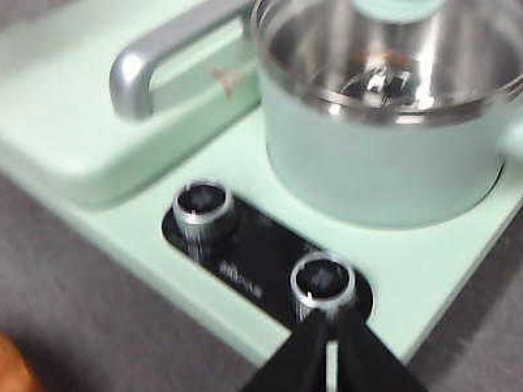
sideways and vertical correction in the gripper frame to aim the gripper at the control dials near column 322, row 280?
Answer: Left 0.4 centimetres, down 7.8 centimetres
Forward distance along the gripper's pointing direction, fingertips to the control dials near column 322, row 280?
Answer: 15.2 centimetres
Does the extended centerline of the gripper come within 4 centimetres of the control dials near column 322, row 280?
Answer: No
